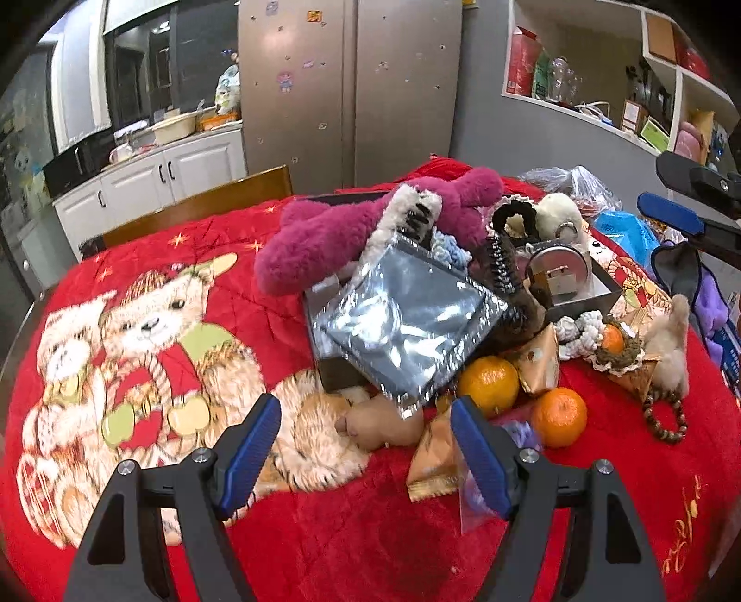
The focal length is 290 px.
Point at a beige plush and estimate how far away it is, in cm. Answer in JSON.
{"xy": [385, 422], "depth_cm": 13.8}
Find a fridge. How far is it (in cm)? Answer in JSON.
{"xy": [348, 84], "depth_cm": 80.3}
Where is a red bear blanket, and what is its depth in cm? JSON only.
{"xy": [141, 245], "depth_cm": 30.0}
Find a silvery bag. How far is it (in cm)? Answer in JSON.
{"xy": [408, 320], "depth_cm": 14.0}
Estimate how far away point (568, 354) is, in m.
0.19
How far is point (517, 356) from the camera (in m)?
0.17
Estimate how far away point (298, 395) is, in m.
0.17
